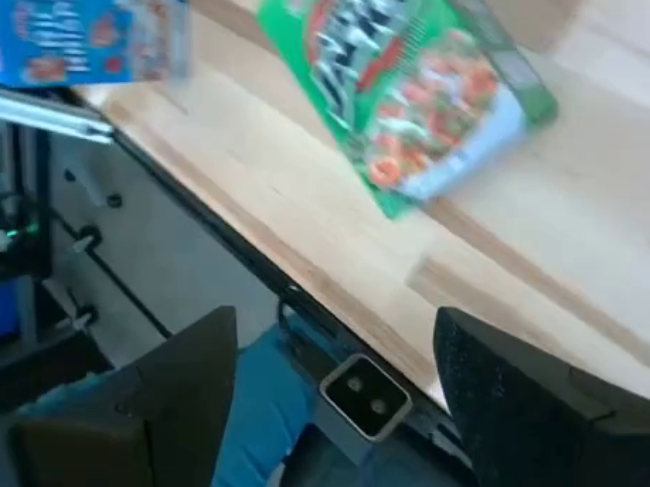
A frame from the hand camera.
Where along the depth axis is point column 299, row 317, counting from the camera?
12.2 in

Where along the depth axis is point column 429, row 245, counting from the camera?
9.8 in

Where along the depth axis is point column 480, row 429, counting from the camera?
3.3 in

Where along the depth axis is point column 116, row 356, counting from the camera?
96.5 in

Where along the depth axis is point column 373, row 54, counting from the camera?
7.4 in

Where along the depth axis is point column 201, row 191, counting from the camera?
13.8 in

